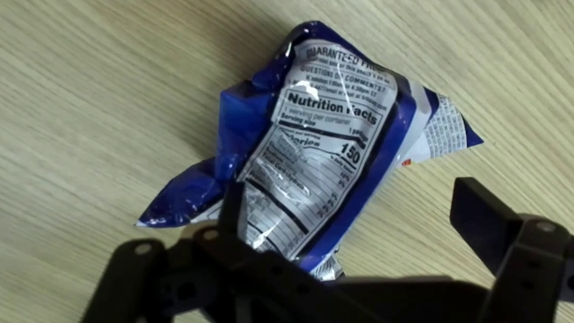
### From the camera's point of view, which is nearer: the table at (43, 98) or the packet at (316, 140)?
The packet sits closer.

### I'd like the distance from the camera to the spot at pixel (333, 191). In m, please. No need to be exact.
It's about 0.16 metres away.

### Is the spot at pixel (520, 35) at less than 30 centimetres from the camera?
yes

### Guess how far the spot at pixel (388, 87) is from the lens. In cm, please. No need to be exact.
I'd estimate 15 centimetres.

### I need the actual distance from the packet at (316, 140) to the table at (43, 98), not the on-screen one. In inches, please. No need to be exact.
Around 6 inches.

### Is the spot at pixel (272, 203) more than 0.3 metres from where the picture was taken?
no

